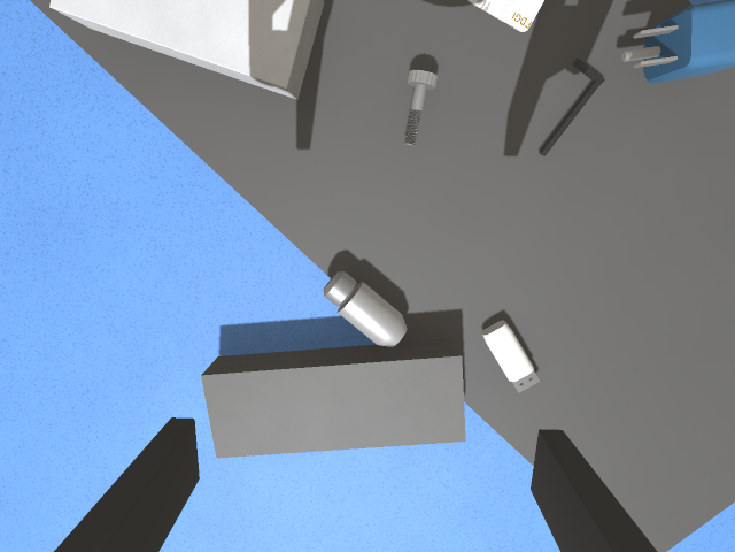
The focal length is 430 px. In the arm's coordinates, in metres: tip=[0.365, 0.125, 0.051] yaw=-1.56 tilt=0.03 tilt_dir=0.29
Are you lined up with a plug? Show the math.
Plug: pixel (365, 309)
Going straight down, the gripper lands at: (370, 326)
Offset right in the picture: about -0.003 m
Offset up in the picture: about 0.009 m
Picture right, in the arm's axes = (cos(yaw), sin(yaw)) = (cos(-1.56), sin(-1.56)) = (0.011, -1.000)
Picture up, in the arm's axes = (-sin(yaw), cos(yaw)) = (1.000, 0.011)
Move = offset right * picture right + offset up * picture up = -0.003 * (0.011, -1.000) + 0.009 * (1.000, 0.011) = (0.009, 0.003) m
Target = tip + move = (0.365, 0.125) + (0.009, 0.003) = (0.374, 0.128) m
Length of the move = sqrt(0.009^2 + 0.003^2) = 0.009 m
Lined up (within 0.02 m)? 0.009 < 0.02, so yes
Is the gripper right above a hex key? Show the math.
Hex key: pixel (578, 105)
Going straight down, the gripper lands at: (370, 326)
Offset right in the picture: about 0.102 m
Offset up in the picture: about 0.116 m
Picture right, in the arm's axes = (cos(yaw), sin(yaw)) = (cos(-1.56), sin(-1.56)) = (0.011, -1.000)
Picture up, in the arm's axes = (-sin(yaw), cos(yaw)) = (1.000, 0.011)
Move = offset right * picture right + offset up * picture up = 0.102 * (0.011, -1.000) + 0.116 * (1.000, 0.011) = (0.117, -0.101) m
Target = tip + move = (0.365, 0.125) + (0.117, -0.101) = (0.482, 0.024) m
Length of the move = sqrt(0.117^2 + (-0.101)^2) = 0.155 m
Lined up (within 0.02 m)? 0.155 >= 0.02, so no
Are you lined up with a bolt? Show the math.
Bolt: pixel (418, 99)
Going straight down, the gripper lands at: (370, 326)
Offset right in the picture: about 0.021 m
Offset up in the picture: about 0.116 m
Picture right, in the arm's axes = (cos(yaw), sin(yaw)) = (cos(-1.56), sin(-1.56)) = (0.011, -1.000)
Picture up, in the arm's axes = (-sin(yaw), cos(yaw)) = (1.000, 0.011)
Move = offset right * picture right + offset up * picture up = 0.021 * (0.011, -1.000) + 0.116 * (1.000, 0.011) = (0.116, -0.020) m
Target = tip + move = (0.365, 0.125) + (0.116, -0.020) = (0.481, 0.105) m
Length of the move = sqrt(0.116^2 + (-0.020)^2) = 0.118 m
Lined up (within 0.02 m)? 0.118 >= 0.02, so no
